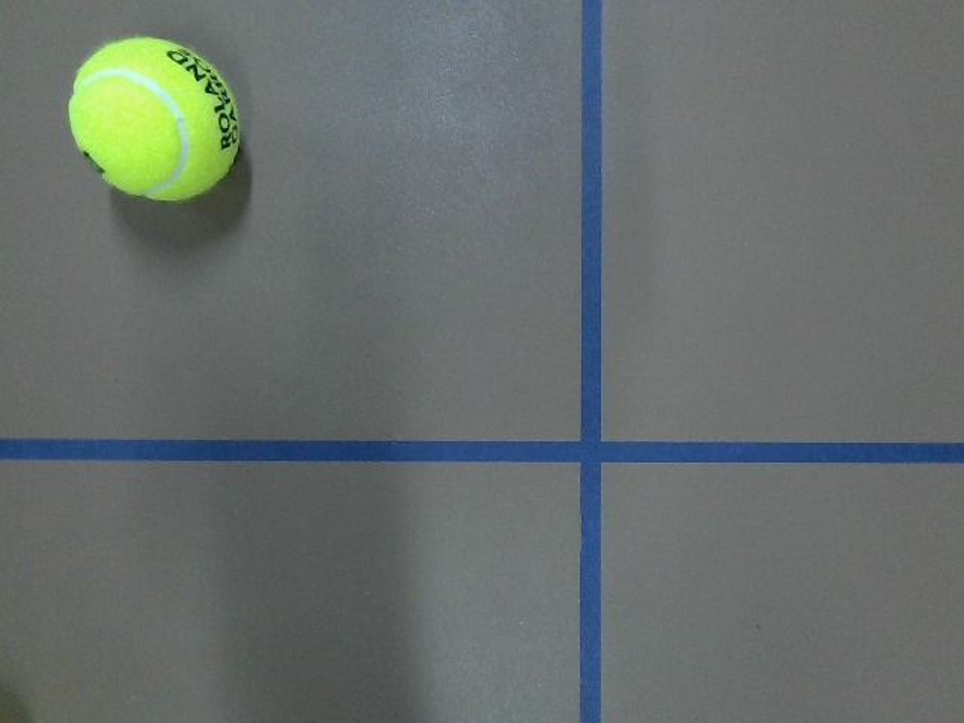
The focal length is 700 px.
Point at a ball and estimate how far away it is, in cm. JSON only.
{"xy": [152, 112], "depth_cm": 28.1}
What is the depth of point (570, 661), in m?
0.34
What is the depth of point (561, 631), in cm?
33.7
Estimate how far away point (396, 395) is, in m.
0.34
